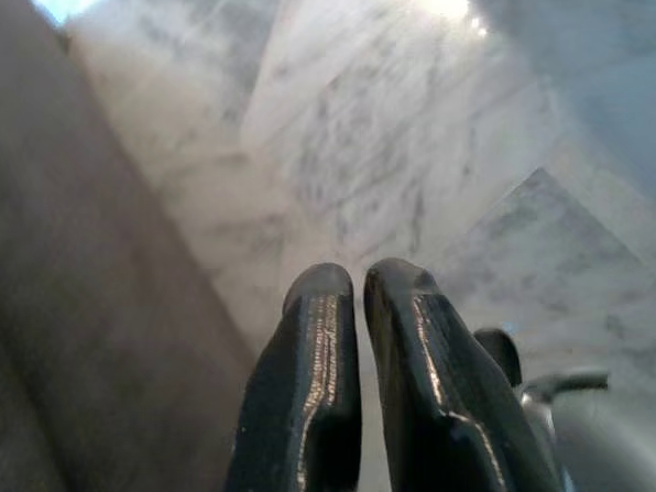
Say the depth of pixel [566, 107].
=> roughly 60.2 cm
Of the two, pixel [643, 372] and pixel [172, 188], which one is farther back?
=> pixel [172, 188]
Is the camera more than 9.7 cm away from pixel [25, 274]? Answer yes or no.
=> yes
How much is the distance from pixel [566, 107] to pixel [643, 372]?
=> roughly 35.8 cm
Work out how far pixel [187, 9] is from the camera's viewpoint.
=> roughly 77.6 cm
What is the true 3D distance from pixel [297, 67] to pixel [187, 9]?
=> roughly 24.8 cm
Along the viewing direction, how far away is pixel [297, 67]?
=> roughly 70.3 cm
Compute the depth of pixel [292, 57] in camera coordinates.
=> roughly 70.8 cm
